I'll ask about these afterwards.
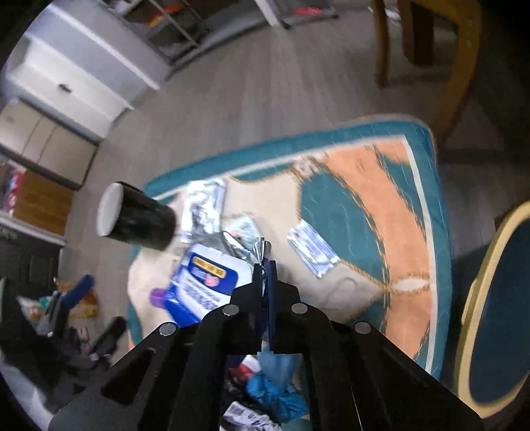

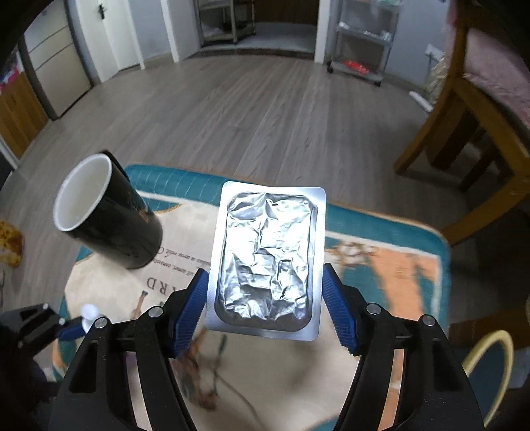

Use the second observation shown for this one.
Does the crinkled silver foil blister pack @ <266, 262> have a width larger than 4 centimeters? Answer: Yep.
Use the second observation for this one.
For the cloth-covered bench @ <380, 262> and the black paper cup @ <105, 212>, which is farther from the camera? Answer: Looks like the cloth-covered bench.
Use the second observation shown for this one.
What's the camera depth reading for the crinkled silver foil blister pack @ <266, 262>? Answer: I'd say 11.1 centimeters.
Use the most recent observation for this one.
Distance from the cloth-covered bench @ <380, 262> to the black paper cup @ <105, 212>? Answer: Estimated: 27.5 centimeters.
